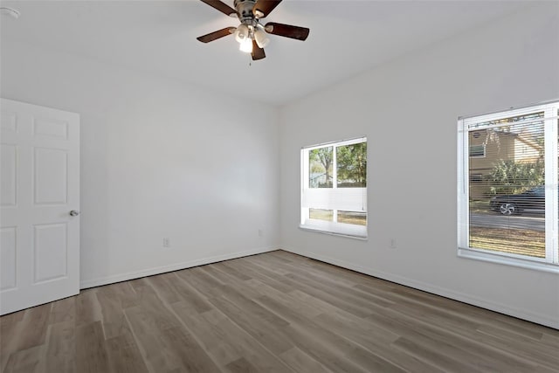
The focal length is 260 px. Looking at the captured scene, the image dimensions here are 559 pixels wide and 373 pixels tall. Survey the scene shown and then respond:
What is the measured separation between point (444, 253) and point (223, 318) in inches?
98.6

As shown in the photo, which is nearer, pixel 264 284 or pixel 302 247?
pixel 264 284

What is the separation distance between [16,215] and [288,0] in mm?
3429

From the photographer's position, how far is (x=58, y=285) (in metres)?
2.94

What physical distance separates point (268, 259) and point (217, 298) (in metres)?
1.71

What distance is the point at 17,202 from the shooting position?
270 cm

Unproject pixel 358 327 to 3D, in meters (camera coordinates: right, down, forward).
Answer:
(0.70, 1.25, 2.33)

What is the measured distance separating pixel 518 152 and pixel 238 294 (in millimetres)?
3277

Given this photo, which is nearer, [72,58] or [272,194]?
[72,58]

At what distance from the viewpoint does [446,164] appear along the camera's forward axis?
2955mm

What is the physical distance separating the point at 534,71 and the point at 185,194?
14.3 feet

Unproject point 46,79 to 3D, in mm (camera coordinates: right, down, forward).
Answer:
(-2749, -1258, 3088)

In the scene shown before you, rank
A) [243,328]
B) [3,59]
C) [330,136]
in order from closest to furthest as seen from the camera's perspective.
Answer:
[243,328] → [3,59] → [330,136]

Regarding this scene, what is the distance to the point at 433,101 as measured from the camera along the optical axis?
10.1 feet

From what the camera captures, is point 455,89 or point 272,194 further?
point 272,194

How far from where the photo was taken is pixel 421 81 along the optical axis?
3180mm

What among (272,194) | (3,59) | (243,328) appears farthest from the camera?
(272,194)

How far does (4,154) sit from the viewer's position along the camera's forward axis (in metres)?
2.64

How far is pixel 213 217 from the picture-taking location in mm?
4430

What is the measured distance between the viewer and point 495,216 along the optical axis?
8.87 ft

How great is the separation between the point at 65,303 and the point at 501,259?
4.60 meters

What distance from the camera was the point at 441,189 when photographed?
2.99 m

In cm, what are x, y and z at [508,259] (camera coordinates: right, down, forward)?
(228, 72, 260)
